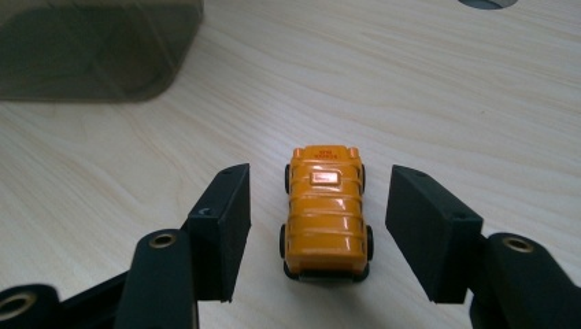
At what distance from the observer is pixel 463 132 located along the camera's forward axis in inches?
6.75

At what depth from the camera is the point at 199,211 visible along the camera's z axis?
0.07 meters

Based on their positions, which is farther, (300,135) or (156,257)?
(300,135)

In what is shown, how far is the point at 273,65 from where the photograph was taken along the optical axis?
0.707ft

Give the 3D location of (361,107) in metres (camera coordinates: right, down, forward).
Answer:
(0.045, -0.037, 0.188)

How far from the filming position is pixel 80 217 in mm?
165

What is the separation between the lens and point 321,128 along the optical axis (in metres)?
0.18

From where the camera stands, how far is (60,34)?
0.16m

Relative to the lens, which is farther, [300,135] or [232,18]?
[232,18]

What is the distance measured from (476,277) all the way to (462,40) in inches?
7.89

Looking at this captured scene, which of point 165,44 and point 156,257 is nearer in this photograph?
point 156,257

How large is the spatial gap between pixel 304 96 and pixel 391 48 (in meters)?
0.08

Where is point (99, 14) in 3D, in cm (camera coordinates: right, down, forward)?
(-9.9, -7.9, 15.4)

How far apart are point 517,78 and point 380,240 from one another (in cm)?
14.5

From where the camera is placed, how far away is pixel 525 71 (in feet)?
0.63

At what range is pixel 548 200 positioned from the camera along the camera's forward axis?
0.15 metres

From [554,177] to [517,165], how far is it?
0.02m

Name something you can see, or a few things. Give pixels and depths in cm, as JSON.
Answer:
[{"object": "small orange toy car", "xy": [325, 210], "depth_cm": 10.3}]
